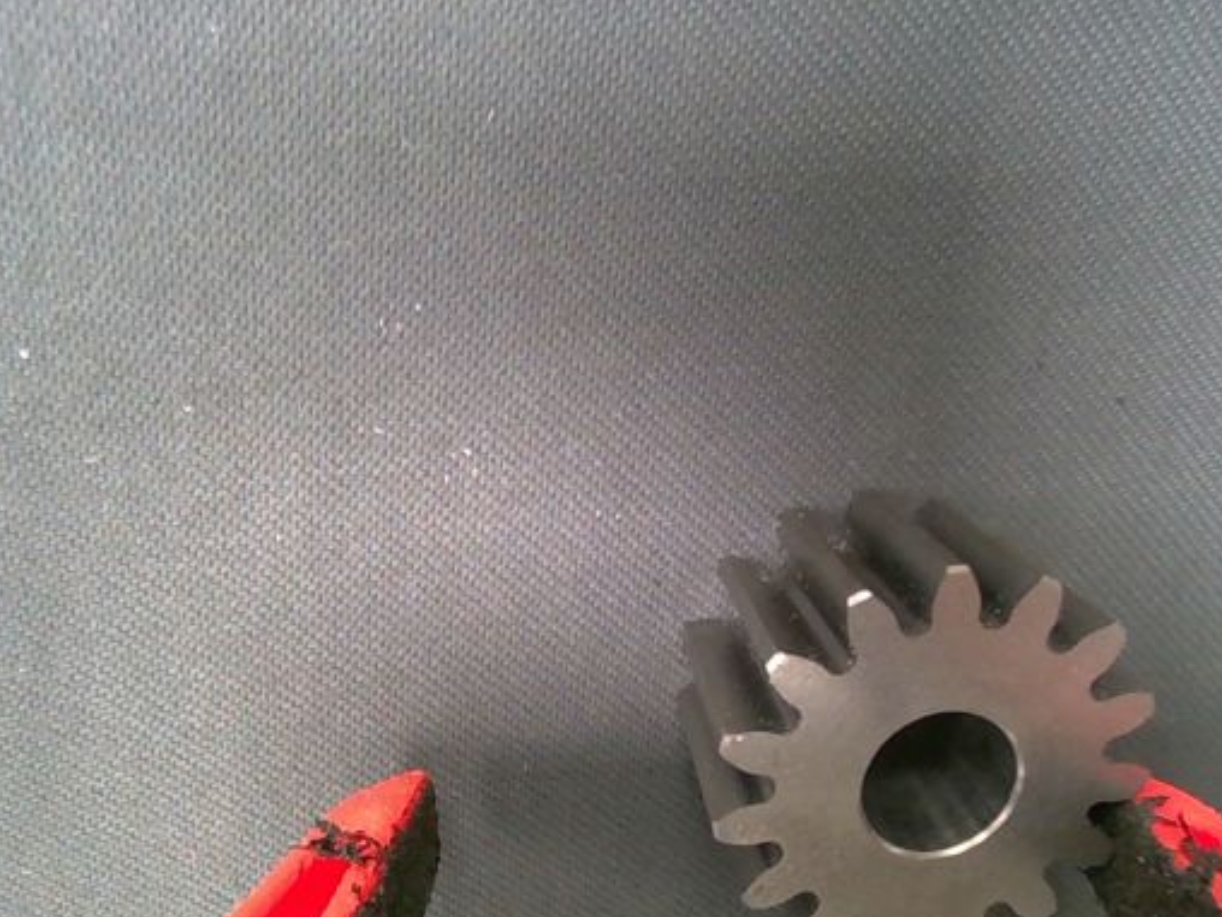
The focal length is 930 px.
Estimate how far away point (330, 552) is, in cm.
9.6
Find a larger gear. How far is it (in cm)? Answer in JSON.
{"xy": [847, 699], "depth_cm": 8.0}
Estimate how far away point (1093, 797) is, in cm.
8.7
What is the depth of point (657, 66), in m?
0.09
